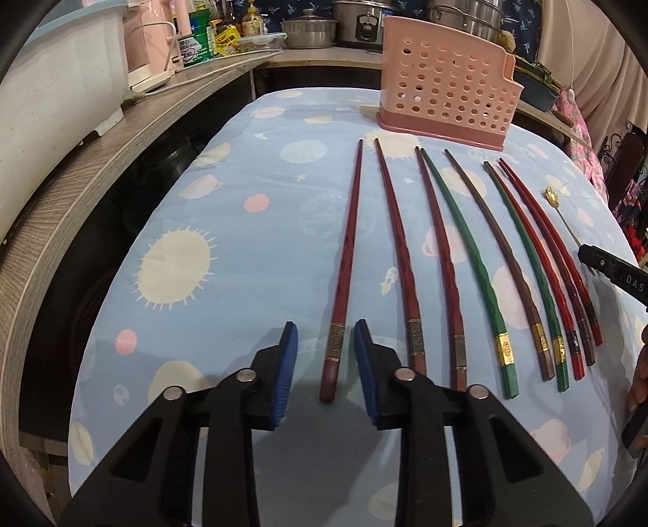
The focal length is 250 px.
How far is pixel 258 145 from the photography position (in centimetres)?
23.8

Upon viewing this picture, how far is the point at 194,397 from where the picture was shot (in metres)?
0.068

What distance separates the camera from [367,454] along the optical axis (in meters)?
0.090

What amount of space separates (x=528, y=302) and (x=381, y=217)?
0.410ft

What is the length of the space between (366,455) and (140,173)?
0.524 meters

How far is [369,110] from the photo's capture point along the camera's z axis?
300mm

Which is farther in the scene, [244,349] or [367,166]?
[367,166]

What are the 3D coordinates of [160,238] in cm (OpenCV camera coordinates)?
(-13.0, -1.9, 16.6)

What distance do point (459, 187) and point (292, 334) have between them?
19.3 centimetres

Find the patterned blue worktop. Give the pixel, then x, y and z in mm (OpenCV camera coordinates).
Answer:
(250, 251), at (-49, -7, 157)

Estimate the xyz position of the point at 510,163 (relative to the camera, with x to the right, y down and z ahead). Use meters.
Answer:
(0.240, -0.128, 0.237)

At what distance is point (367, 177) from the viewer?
0.202 meters

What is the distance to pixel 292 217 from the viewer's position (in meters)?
0.175

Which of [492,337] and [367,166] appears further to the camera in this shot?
[367,166]

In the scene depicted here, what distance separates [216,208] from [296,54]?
0.618 metres

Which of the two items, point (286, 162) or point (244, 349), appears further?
point (286, 162)

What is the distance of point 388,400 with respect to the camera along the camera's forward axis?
68mm

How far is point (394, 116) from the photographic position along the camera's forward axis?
0.828ft
